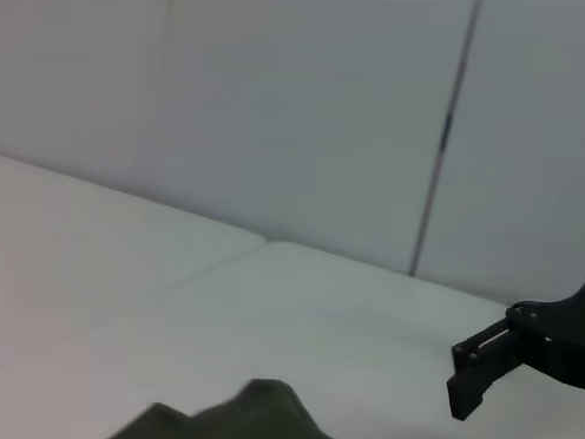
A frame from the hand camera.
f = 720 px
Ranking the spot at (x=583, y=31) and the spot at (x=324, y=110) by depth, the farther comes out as the spot at (x=324, y=110).
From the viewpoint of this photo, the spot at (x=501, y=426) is 20.2 inches away.
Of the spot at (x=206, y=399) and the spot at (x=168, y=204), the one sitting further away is the spot at (x=168, y=204).
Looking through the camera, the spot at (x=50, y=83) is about 38.4 inches away.
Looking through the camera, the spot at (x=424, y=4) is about 29.7 inches away.
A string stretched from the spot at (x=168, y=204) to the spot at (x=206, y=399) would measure 18.9 inches.
